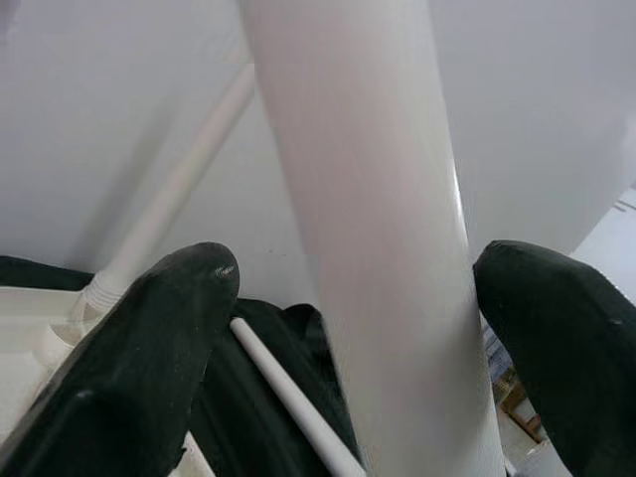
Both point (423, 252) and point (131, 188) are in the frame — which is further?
point (131, 188)

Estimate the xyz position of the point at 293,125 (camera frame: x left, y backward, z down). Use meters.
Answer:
(0.005, -0.081, -0.022)

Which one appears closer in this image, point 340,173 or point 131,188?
point 340,173

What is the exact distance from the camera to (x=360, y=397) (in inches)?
3.62

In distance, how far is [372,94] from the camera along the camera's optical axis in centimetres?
7.7

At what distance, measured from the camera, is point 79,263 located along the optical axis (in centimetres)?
50.6

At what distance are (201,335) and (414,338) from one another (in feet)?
0.140

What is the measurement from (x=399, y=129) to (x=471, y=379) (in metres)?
0.056

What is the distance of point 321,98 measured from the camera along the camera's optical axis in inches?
3.04

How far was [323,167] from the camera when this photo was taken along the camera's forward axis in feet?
0.265

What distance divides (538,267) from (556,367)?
1.9 cm

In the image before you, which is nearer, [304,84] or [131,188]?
[304,84]

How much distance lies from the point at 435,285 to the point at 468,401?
0.093 ft

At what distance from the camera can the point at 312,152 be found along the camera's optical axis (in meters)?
0.081

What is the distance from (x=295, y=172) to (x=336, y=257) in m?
0.020

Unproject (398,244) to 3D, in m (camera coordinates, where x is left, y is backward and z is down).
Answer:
(-0.016, -0.081, 0.002)

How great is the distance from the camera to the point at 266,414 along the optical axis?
1.673ft

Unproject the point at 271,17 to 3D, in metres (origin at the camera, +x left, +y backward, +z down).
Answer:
(0.009, -0.076, -0.041)

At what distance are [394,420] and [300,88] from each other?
2.85 inches

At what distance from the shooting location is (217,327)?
8.5 centimetres

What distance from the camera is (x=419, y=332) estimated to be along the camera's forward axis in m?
0.083
